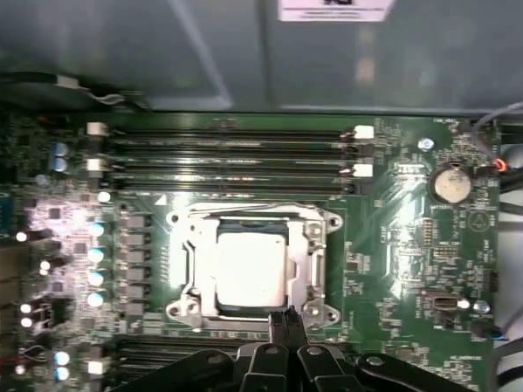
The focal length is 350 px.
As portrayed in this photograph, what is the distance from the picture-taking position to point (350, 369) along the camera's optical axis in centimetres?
10.0

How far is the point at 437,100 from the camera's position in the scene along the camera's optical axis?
0.177m

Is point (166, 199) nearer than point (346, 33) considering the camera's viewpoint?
No

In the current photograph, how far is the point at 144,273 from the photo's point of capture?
0.201 metres

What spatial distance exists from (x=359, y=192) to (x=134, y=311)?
14.6 centimetres

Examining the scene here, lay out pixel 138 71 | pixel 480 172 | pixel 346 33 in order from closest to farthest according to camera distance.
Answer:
pixel 346 33 → pixel 138 71 → pixel 480 172

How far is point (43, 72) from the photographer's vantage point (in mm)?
158

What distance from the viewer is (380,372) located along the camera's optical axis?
0.096 meters

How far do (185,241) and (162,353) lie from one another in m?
0.069

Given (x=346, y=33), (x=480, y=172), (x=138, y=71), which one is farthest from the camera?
(x=480, y=172)

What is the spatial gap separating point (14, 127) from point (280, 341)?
0.204m

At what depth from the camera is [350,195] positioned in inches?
7.90

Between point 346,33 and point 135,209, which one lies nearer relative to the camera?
point 346,33

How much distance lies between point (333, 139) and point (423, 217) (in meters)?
0.069

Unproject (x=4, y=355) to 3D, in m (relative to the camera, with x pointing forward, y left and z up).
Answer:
(0.202, 0.152, -0.095)

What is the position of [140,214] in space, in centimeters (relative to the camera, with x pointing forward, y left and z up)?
(20.5, 7.1, -1.1)

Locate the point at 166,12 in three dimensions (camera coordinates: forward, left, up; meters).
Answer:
(0.103, 0.028, 0.054)

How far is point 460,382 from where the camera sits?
7.80 inches

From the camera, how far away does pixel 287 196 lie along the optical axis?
20.3 cm

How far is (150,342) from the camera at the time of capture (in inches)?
8.05

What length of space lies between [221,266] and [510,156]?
19.1 cm

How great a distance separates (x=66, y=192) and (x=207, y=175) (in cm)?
8.8
